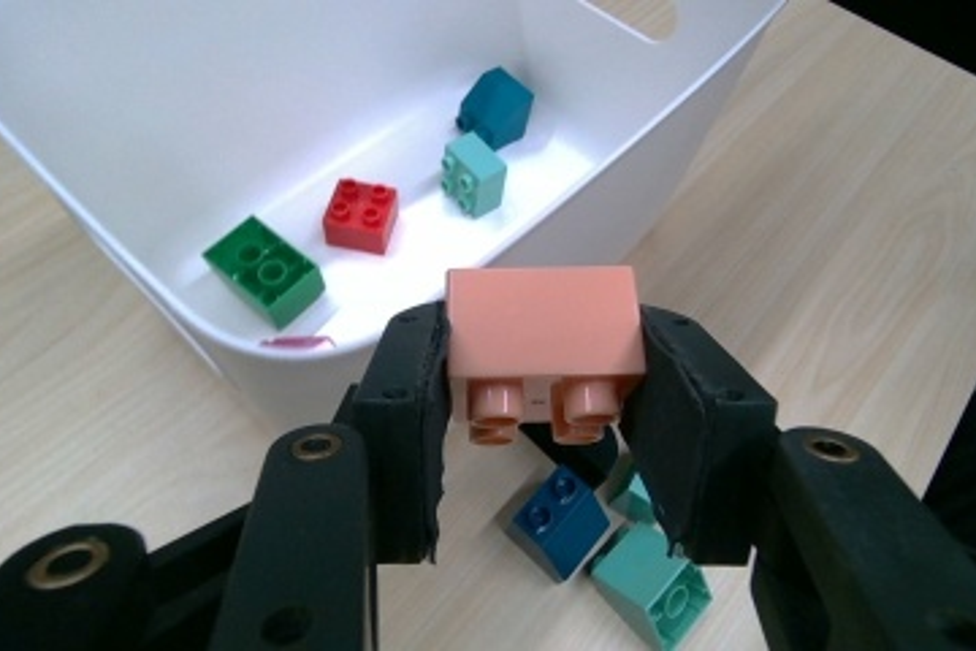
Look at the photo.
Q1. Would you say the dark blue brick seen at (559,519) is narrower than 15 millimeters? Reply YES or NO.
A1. NO

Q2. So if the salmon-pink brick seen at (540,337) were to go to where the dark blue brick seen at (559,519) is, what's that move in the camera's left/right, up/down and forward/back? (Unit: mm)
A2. Right: 20 millimeters, down: 75 millimeters, forward: 149 millimeters

